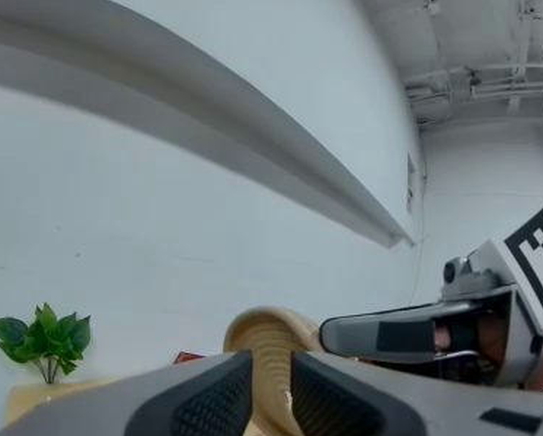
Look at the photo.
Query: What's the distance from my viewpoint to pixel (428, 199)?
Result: 240.3 cm
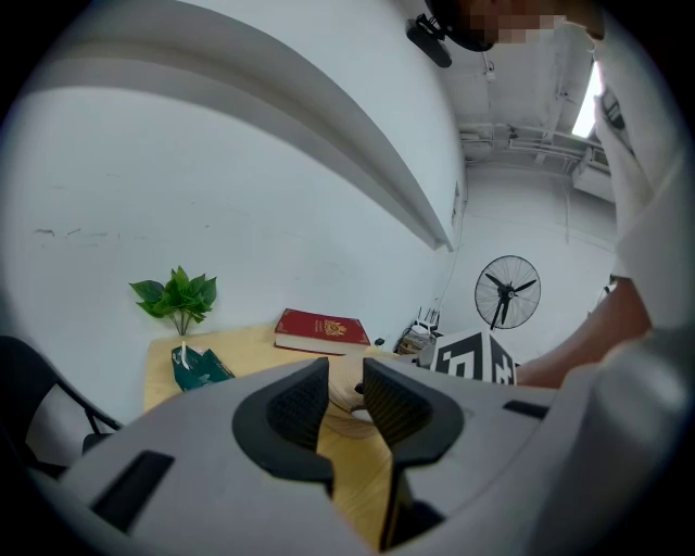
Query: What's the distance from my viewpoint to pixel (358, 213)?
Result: 74.5 cm
